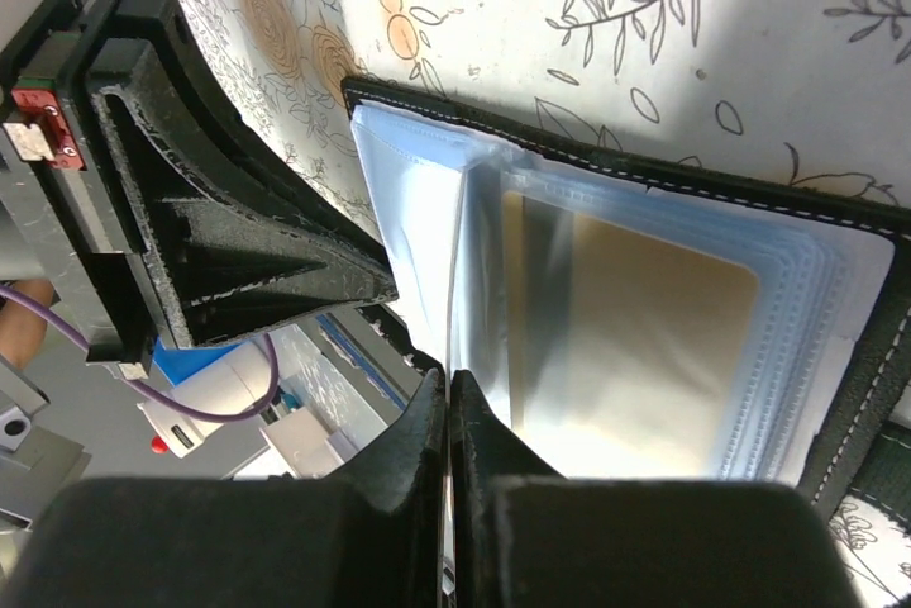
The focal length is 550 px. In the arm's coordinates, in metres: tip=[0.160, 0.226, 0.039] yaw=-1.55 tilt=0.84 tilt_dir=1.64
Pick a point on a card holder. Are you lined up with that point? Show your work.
Card holder: at (855, 265)
Where the gripper would land if lowered straight down: (522, 321)
Offset right in the picture ~ 0.057 m
Offset up in the picture ~ 0.067 m
Picture right, in the arm's axes = (cos(yaw), sin(yaw)) = (cos(-1.55), sin(-1.55)) = (0.021, -1.000)
Picture up, in the arm's axes = (-sin(yaw), cos(yaw)) = (1.000, 0.021)
Move = offset right * picture right + offset up * picture up = 0.057 * (0.021, -1.000) + 0.067 * (1.000, 0.021) = (0.068, -0.056) m
Target = tip + move = (0.160, 0.226) + (0.068, -0.056) = (0.228, 0.170) m
Distance to move = sqrt(0.068**2 + (-0.056)**2) = 0.088 m
Lined up (within 0.02 m)? 0.088 >= 0.02, so no
